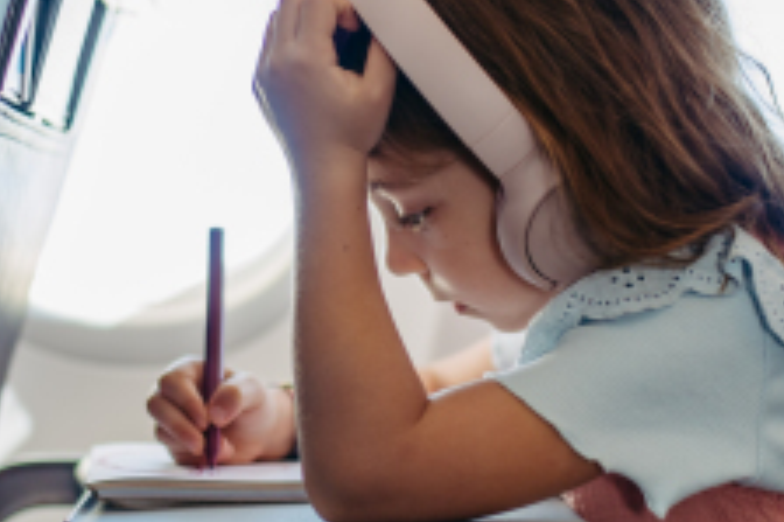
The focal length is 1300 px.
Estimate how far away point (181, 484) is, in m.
0.82
